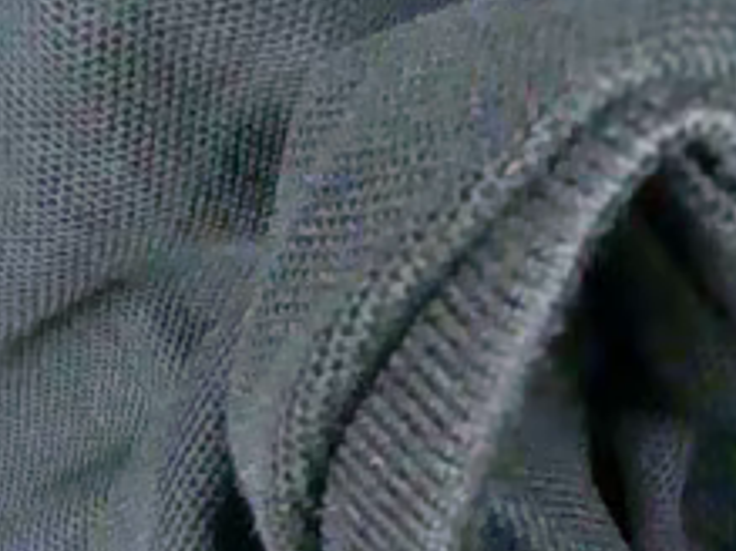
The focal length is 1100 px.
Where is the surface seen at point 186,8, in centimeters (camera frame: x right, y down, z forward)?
(-1.5, -2.3, 10.2)

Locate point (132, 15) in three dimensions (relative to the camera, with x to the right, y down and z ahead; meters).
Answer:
(-0.020, -0.023, 0.103)

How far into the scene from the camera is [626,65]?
0.075 m

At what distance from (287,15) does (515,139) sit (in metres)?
0.035

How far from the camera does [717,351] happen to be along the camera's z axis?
9.5 cm

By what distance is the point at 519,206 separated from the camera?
7.6cm

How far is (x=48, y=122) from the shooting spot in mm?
109

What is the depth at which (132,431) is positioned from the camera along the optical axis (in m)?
0.119

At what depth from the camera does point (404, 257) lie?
7.7 centimetres

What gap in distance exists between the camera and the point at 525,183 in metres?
0.076

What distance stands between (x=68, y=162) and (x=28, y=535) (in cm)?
4.2

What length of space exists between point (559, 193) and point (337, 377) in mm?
21

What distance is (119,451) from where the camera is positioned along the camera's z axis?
12.0 cm

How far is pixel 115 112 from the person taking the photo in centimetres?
10.7

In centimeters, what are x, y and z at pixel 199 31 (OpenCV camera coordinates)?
(-1.4, -2.1, 10.3)
